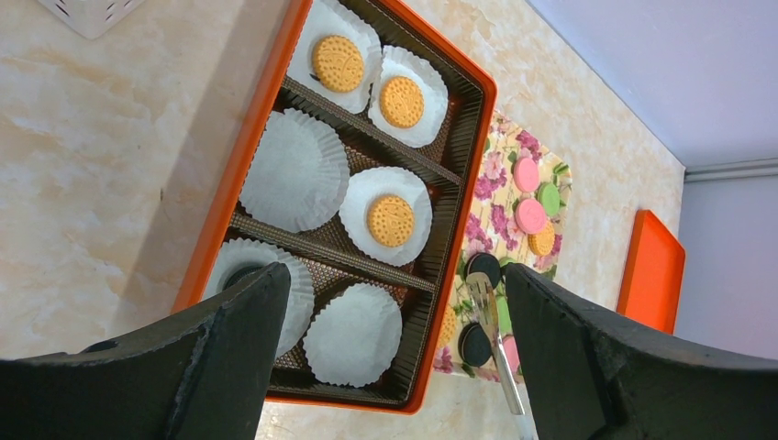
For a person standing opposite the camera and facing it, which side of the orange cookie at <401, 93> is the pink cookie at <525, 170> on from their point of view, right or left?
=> left
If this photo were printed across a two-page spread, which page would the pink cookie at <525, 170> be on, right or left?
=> right
